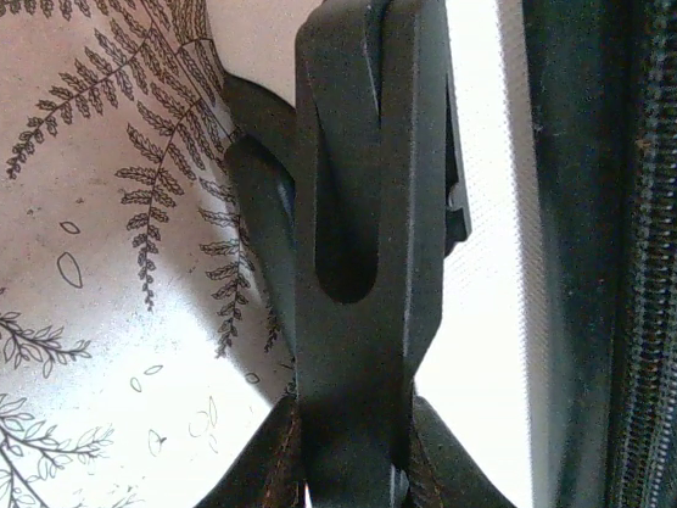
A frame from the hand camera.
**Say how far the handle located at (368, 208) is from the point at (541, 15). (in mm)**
59 millimetres.

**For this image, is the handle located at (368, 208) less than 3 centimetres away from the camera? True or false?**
False.

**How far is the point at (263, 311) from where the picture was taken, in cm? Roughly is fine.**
15 centimetres.

